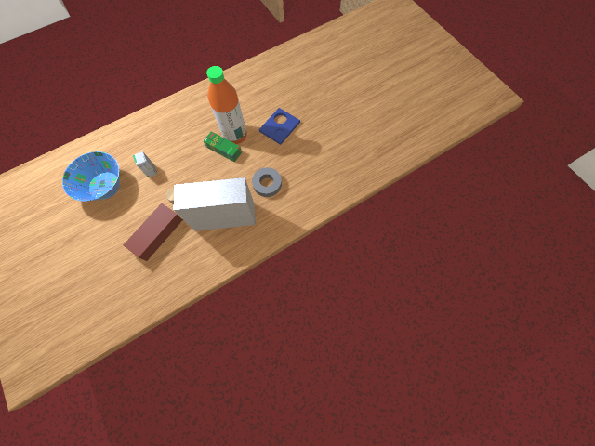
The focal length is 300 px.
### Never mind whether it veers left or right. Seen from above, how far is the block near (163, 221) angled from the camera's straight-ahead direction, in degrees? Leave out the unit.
36

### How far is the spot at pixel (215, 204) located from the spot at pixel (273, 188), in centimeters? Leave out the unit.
16.5

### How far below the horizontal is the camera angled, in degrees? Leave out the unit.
70

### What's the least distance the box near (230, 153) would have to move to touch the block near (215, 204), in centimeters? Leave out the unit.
11.1

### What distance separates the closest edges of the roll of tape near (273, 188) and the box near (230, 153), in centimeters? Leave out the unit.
6.6

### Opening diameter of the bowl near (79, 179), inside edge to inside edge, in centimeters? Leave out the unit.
11.8

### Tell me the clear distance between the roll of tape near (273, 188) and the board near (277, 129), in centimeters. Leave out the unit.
7.7

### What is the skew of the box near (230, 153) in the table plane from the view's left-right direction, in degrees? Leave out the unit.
30

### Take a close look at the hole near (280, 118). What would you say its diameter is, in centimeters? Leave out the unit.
3.3

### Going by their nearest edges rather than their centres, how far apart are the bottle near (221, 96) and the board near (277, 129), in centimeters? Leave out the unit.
3.1

